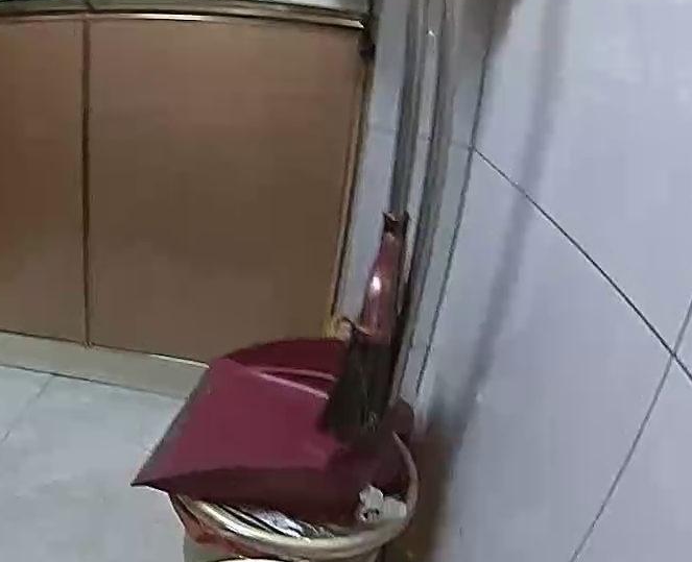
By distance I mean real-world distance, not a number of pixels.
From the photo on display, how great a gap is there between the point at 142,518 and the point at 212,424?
351mm

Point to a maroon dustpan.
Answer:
[264, 444]

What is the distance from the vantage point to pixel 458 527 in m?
0.605

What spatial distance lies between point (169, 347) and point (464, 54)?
2.459 ft

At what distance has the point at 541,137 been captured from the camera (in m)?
0.565

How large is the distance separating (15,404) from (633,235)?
1112 mm

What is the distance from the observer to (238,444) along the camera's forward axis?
0.630m

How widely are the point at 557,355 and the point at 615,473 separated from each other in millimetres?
137

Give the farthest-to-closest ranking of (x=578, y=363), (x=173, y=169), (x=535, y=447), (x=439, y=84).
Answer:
(x=173, y=169), (x=439, y=84), (x=535, y=447), (x=578, y=363)

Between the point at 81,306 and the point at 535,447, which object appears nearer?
the point at 535,447

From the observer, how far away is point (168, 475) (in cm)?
57.0

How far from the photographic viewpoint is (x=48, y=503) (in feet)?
2.868

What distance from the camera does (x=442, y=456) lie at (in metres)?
0.748

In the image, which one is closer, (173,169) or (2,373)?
(173,169)

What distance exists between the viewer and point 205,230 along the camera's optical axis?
1.087 meters

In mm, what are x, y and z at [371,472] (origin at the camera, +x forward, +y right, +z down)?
(595, 28, 179)

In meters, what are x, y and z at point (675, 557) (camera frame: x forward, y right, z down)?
(0.248, 0.160, 0.109)

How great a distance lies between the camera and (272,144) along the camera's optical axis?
103.2 cm
